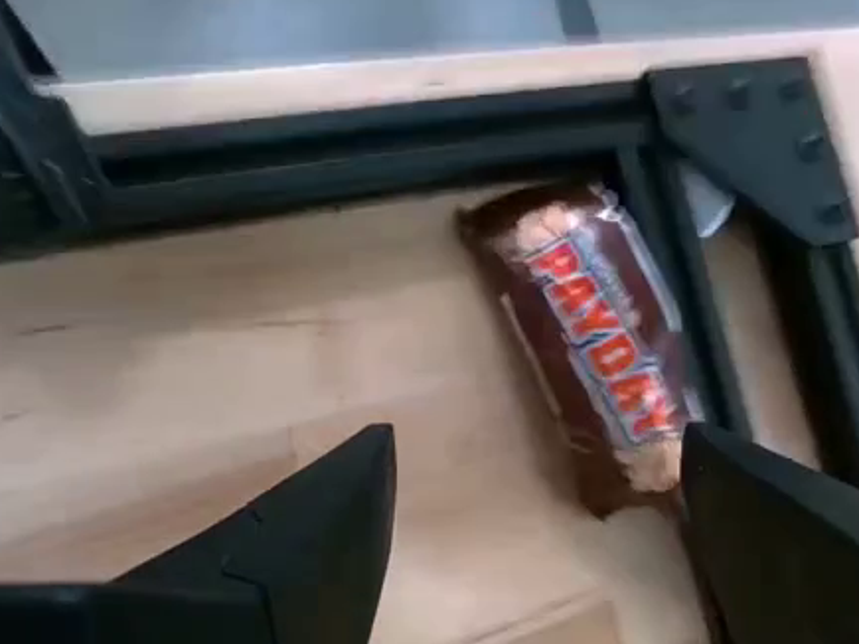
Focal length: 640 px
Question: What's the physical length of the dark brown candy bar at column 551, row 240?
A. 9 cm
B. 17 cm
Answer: A

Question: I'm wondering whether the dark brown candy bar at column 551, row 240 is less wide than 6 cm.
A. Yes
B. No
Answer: A

